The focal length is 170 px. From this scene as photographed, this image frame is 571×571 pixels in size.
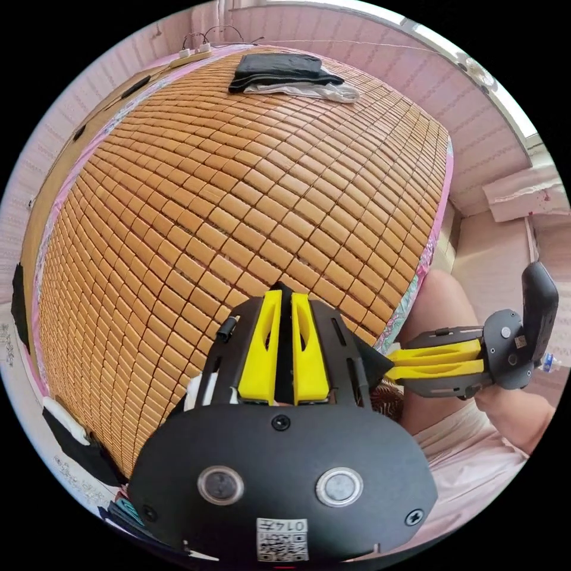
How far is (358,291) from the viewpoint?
8.36 inches

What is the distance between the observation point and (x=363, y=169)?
0.212 meters

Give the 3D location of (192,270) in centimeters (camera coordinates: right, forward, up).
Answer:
(-12.1, 19.3, 2.6)

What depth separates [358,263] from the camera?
21.3 centimetres

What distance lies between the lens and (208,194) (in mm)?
194

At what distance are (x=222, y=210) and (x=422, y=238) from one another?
319 mm

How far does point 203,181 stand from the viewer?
193 mm

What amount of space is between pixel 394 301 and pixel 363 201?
0.156 meters

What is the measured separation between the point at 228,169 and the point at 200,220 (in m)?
0.086

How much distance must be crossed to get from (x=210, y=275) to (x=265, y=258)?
2.83 inches

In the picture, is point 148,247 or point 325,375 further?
point 148,247

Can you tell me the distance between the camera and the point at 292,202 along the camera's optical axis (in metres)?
0.203

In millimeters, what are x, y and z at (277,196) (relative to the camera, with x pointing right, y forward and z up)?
(-13, 201, 125)

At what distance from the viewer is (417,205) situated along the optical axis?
22.2cm

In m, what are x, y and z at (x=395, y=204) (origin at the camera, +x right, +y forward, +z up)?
(0.178, 0.218, 0.142)

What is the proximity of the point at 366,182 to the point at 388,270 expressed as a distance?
0.142 m

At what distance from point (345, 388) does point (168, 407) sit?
296 mm

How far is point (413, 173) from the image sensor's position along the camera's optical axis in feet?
0.728

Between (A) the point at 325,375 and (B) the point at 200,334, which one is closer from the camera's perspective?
(A) the point at 325,375

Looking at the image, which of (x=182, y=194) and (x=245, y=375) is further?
(x=182, y=194)

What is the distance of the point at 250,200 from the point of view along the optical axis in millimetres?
198
